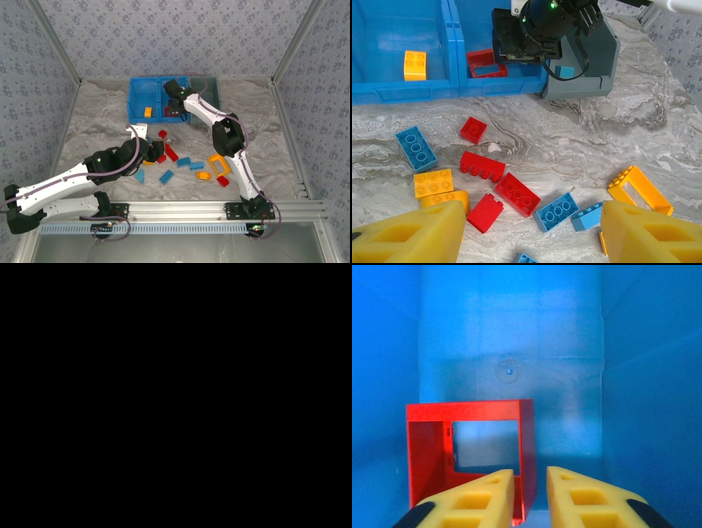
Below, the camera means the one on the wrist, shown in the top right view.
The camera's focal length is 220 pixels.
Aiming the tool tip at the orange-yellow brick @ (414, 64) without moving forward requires 19.0cm left and 2.1cm up.
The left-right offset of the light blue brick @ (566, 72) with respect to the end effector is 7.3cm right.
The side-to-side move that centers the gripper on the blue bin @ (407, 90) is 18.1cm left.
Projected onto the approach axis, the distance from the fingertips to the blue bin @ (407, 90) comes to 23.3cm.
